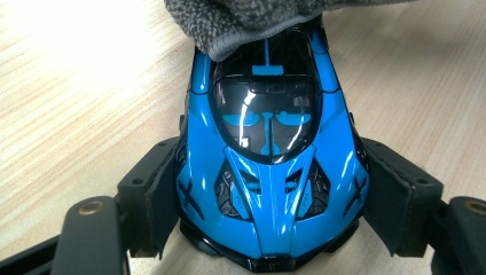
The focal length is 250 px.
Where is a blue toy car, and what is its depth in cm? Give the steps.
Pixel: (272, 180)
Opposite edges: (176, 176), (357, 132)
Size in pixels = sqrt((357 - 176)^2 + (176 - 132)^2) = 186 px
True size ≈ 5.9 cm
Depth = focal length * true size / size in pixels = 250 * 5.9 / 186 = 7.9 cm
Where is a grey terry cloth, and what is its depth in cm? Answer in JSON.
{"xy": [224, 23], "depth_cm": 9.0}
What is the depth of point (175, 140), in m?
0.088
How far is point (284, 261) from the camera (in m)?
0.079
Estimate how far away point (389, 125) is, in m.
0.122
